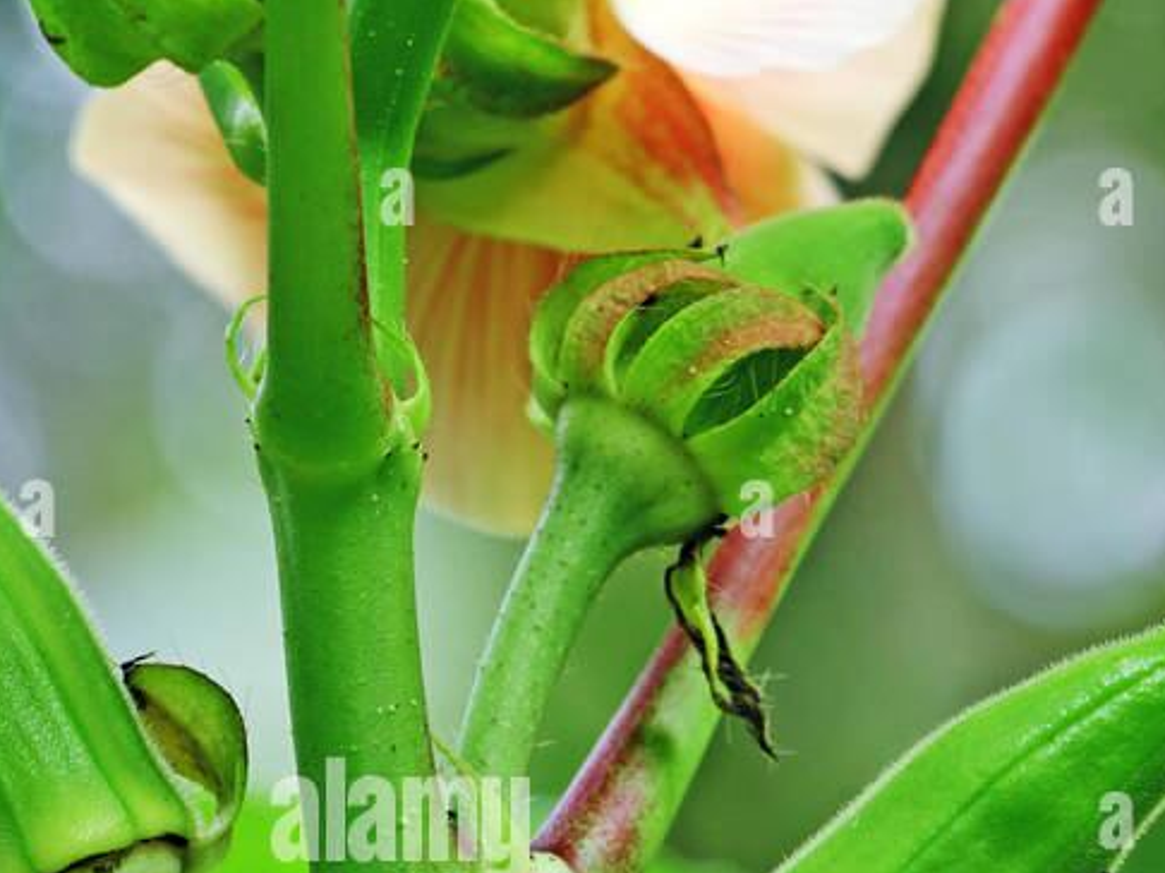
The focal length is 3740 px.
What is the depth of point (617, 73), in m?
0.28
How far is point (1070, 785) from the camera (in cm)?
26.0
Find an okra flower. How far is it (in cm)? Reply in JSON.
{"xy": [607, 149], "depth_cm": 29.2}
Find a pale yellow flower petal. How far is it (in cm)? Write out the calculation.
Position in the image: (809, 41)
Edge pixels: (641, 41), (938, 39)
Size in the image = √((938 − 641)² + (41 − 39)²) = 297 px
Real size ≈ 2.3 cm
Distance = focal length × real size ÷ size in the image = 3740 × 2.3 ÷ 297 = 29.0 cm
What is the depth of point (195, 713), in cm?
26.4
